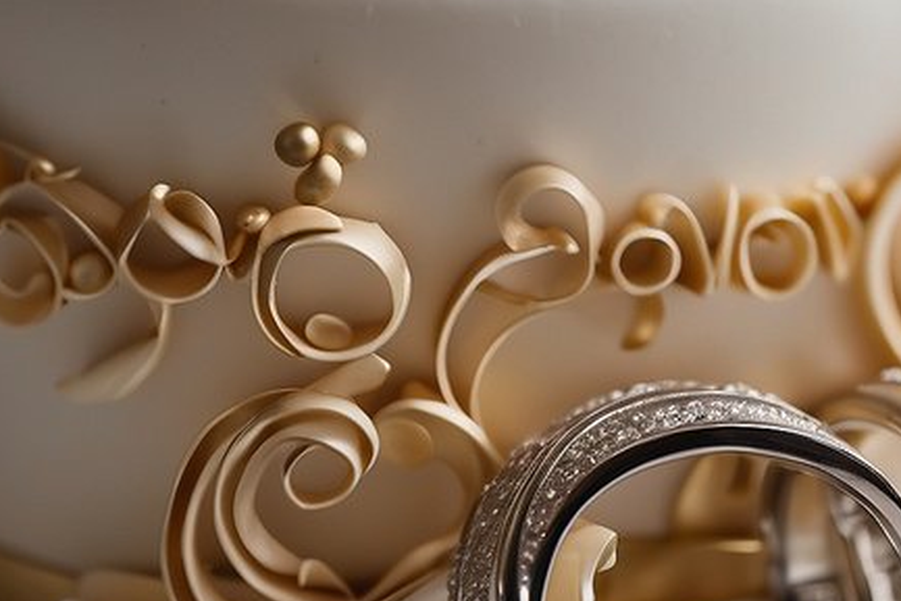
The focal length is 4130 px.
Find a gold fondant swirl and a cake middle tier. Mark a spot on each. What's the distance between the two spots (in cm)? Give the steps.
Gold fondant swirl: pixel (286, 518), depth ≈ 23.3 cm
Cake middle tier: pixel (408, 142), depth ≈ 22.8 cm
Gap in the image plane ≈ 2.3 cm
Depth gap = 23.3 - 22.8 = 0.5 cm
Distance = √(gap in the image plane² + depth gap²) = √(2.3² + 0.5²) = 2.4 cm
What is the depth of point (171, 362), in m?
0.232
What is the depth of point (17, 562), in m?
0.241
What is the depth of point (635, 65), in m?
0.229
